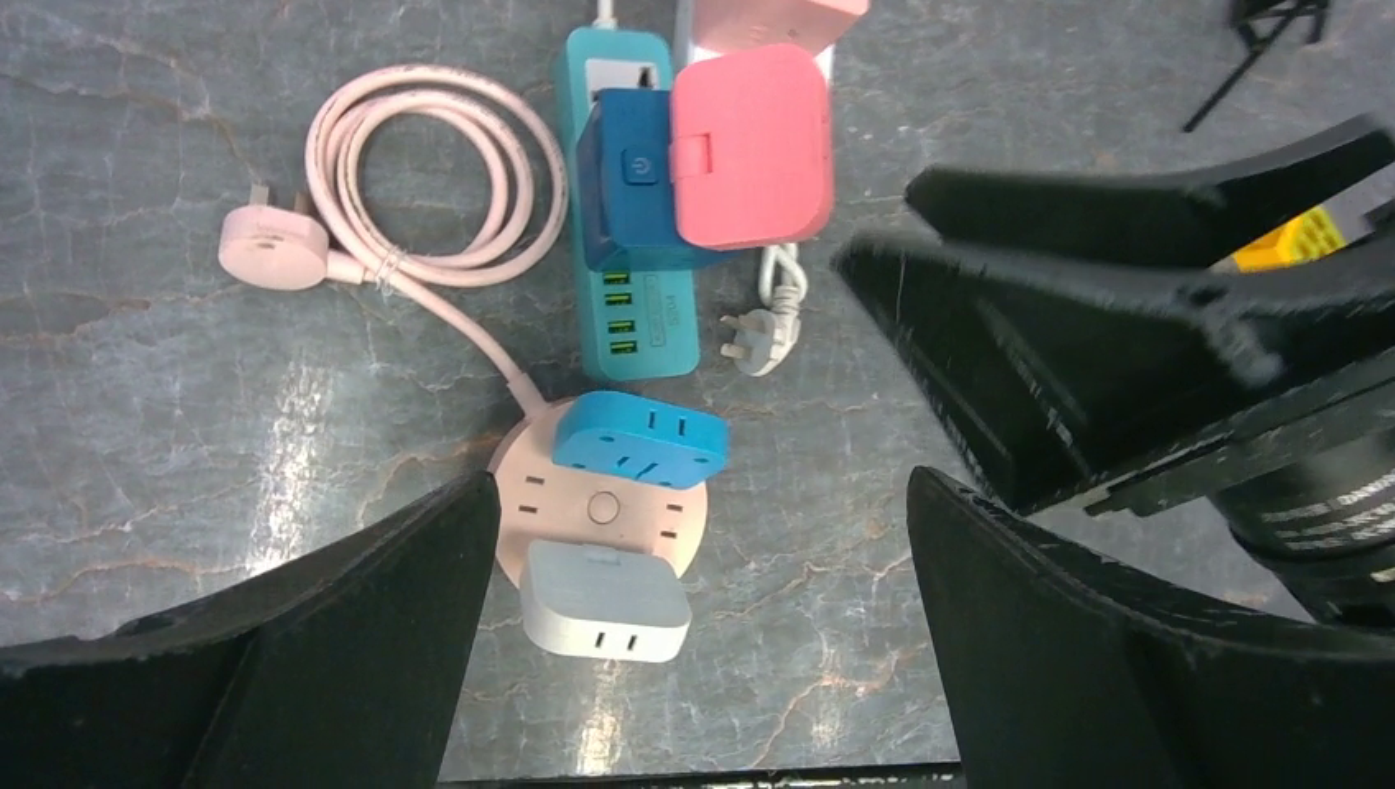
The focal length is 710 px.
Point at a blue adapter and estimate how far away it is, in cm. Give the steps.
Pixel: (642, 439)
Edges: (557, 422), (725, 456)
Size in pixels = sqrt((725 - 557)**2 + (456 - 422)**2) = 171 px
True size ~ 6.7 cm
Distance = focal length * true size / size in pixels = 710 * 6.7 / 171 = 27.8 cm
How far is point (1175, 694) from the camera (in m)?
0.06
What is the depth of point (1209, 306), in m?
0.14
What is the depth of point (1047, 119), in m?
0.46
